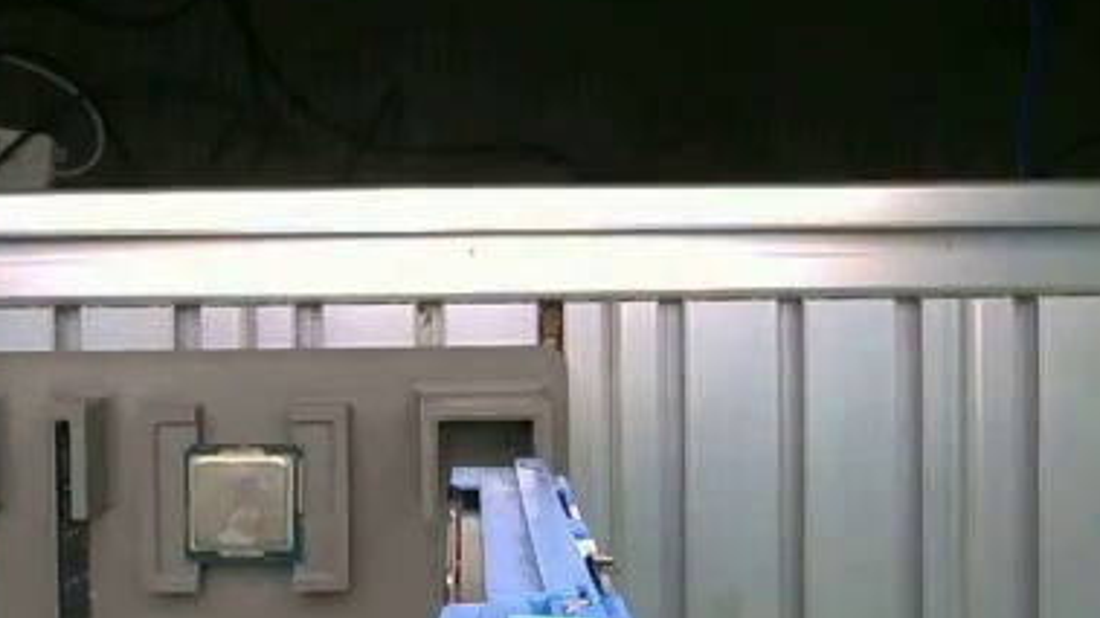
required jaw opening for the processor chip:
34 millimeters
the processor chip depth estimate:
358 millimeters
